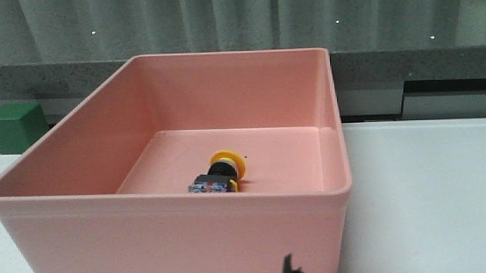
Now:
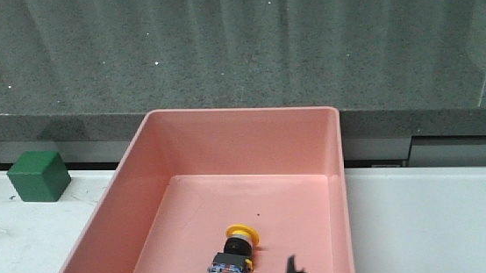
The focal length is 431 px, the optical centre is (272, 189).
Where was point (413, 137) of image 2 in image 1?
[405, 83]
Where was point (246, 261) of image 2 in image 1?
[230, 181]
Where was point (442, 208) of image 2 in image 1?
[438, 148]
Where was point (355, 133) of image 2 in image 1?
[346, 80]
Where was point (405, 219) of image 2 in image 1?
[400, 158]
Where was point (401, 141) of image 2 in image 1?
[393, 92]
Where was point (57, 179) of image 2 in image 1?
[36, 131]
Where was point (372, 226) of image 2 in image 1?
[365, 164]
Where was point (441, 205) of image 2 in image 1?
[437, 146]
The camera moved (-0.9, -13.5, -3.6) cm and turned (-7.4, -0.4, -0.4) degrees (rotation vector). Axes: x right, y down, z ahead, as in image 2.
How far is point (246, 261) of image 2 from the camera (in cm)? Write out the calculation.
In image 1: (230, 181)
Lens distortion: small
Without the rotation = (230, 181) rotated by (7.4, 0.4, 0.4) degrees = (233, 125)
Shift in y = 125 - 261 = -136 px
Pixels from centre = 125 - 189 = -64 px
Depth = (focal length · move down - pixels from centre · move ahead) / shift = (431 · (-13.5) - (-64) · (-3.6)) / (-136) = (-5818.5 - 230.4) / (-136) = -6048.9 / (-136) = 44.5 cm
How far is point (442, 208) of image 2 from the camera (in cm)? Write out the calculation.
In image 1: (438, 148)
Lens distortion: small
Without the rotation = (438, 148) rotated by (7.4, 0.4, 0.4) degrees = (445, 92)
Shift in y = 92 - 208 = -116 px
Pixels from centre = 92 - 189 = -97 px
Depth = (focal length · move down - pixels from centre · move ahead) / shift = (431 · (-13.5) - (-97) · (-3.6)) / (-116) = (-5818.5 - 349.2) / (-116) = -6167.7 / (-116) = 53.2 cm
